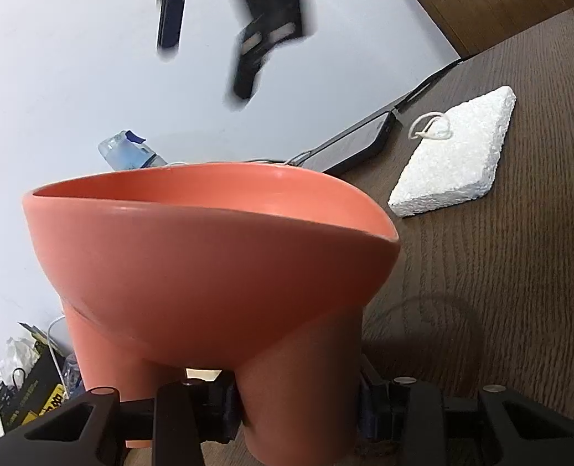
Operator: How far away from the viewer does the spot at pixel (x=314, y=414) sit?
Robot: 0.099 m or so.
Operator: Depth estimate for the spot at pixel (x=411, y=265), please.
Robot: Maybe 0.214 m.
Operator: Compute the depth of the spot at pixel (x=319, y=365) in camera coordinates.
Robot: 0.096 m from the camera.
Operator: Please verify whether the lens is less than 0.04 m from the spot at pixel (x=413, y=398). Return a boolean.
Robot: False
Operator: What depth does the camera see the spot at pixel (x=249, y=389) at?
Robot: I'd estimate 0.102 m.
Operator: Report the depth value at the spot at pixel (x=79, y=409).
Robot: Depth: 0.075 m.
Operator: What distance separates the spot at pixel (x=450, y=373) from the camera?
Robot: That's 0.135 m.
